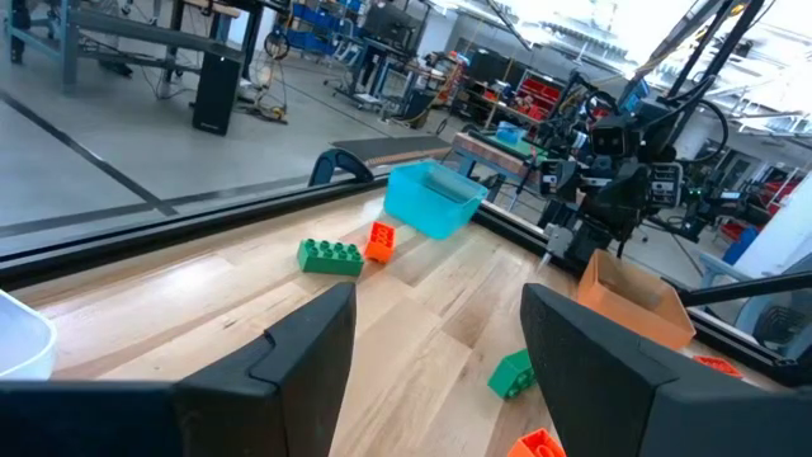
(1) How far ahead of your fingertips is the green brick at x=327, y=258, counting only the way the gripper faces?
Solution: 29.6 centimeters
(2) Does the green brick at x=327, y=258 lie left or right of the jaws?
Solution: left
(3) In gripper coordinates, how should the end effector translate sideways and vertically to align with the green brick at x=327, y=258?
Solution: left by 9.5 centimeters, then down by 11.6 centimeters
